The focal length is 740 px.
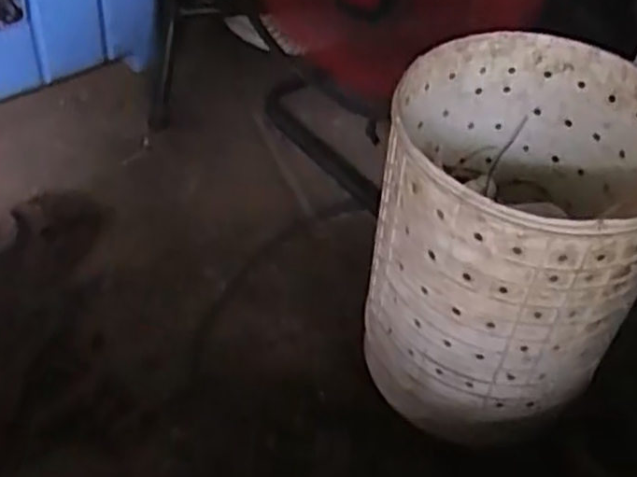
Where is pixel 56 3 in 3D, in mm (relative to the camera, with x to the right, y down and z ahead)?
(-386, -346, 1058)

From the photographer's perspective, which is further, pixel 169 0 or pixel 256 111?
pixel 256 111

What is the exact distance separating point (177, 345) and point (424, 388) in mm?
317

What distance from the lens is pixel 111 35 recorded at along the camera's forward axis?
112.0 centimetres

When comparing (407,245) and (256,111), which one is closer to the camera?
(407,245)

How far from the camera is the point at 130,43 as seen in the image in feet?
3.724

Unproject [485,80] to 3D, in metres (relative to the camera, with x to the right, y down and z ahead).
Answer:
(0.169, -0.160, 0.750)

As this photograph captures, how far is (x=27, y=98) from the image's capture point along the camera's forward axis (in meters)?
1.116

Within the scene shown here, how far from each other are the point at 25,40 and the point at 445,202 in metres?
0.743

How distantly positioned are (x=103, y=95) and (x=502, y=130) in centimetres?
64.8

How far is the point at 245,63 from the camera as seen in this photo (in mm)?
1218

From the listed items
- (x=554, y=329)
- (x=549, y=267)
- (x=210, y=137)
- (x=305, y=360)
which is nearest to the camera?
(x=549, y=267)

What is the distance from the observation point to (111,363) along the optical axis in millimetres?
842

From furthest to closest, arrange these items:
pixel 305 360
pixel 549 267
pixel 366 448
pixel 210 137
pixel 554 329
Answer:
pixel 210 137 > pixel 305 360 > pixel 366 448 > pixel 554 329 > pixel 549 267

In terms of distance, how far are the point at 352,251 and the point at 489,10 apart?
379 mm

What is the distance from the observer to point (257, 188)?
1117 millimetres

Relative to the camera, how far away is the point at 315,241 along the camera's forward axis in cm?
103.0

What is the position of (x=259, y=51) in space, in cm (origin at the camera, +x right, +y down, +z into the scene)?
(-9.9, -31.3, 122.4)

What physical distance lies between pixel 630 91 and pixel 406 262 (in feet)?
0.855

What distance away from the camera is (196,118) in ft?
3.768

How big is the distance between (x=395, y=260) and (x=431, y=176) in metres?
0.127

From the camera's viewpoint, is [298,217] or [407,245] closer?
[407,245]

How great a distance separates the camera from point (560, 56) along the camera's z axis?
2.343 ft
